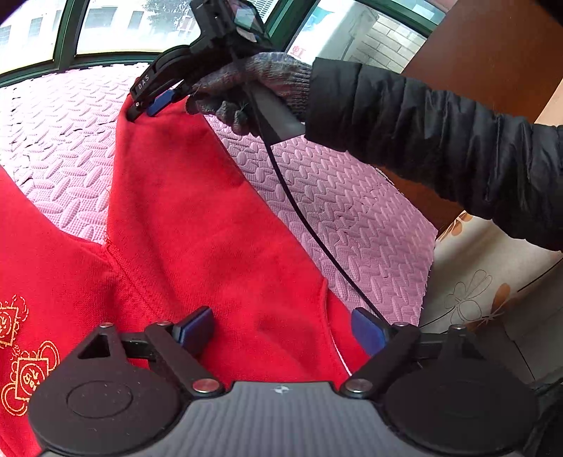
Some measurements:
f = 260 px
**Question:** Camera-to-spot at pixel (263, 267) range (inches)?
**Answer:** 8.3 inches

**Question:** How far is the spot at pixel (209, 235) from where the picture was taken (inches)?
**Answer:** 8.2 inches

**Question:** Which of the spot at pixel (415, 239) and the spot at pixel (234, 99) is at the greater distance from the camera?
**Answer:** the spot at pixel (415, 239)

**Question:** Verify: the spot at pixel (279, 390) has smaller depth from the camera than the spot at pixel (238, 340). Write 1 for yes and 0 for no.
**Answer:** 1

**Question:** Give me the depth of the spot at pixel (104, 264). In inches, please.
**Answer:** 5.4 inches

